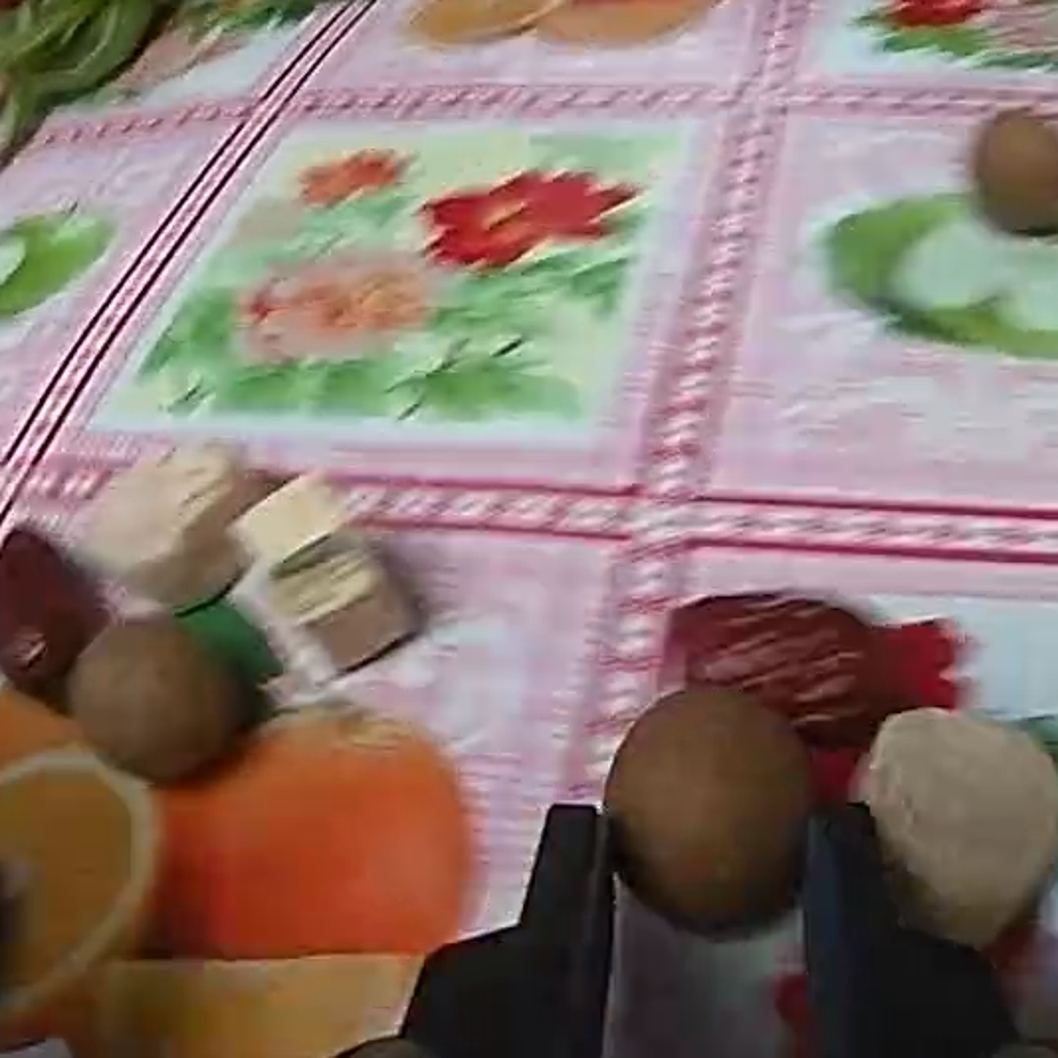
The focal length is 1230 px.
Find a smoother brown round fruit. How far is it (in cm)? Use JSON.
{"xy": [706, 791], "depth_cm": 11.3}
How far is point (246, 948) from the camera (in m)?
0.13
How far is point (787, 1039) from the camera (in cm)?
11.7
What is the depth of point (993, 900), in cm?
11.7
